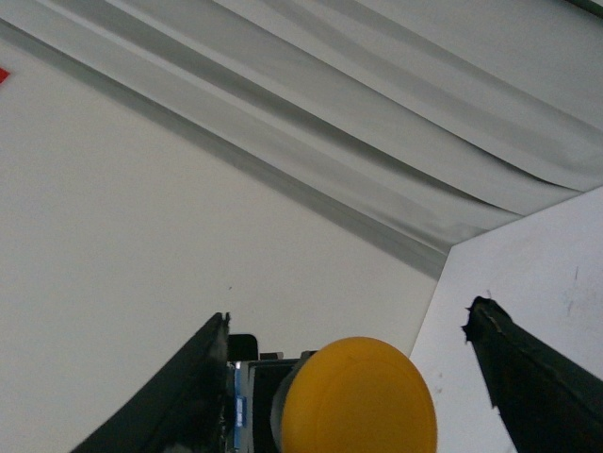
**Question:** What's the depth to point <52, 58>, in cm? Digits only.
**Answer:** 82.9

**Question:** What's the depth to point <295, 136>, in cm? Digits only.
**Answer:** 69.5

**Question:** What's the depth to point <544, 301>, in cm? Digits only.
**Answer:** 52.3

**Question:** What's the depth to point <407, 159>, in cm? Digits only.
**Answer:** 62.3

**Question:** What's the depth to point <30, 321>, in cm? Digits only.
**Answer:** 71.5

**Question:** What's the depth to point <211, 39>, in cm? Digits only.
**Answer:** 54.7

